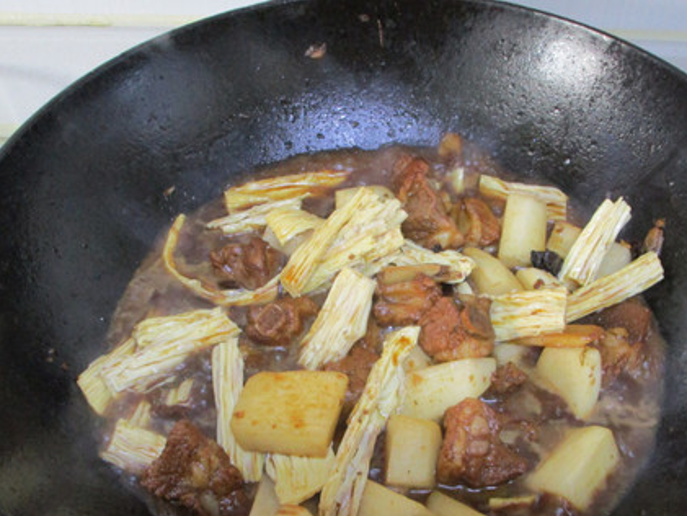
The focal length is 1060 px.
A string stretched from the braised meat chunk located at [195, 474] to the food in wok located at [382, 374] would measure 3.3 inches.
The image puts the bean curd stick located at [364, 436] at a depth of 16.4 inches.
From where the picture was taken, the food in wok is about 17.0 inches away.
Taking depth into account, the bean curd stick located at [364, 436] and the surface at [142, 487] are 3.6 inches apart.
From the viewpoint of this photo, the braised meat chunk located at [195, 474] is 16.2 inches away.
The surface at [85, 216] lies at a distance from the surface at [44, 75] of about 6.3 inches.
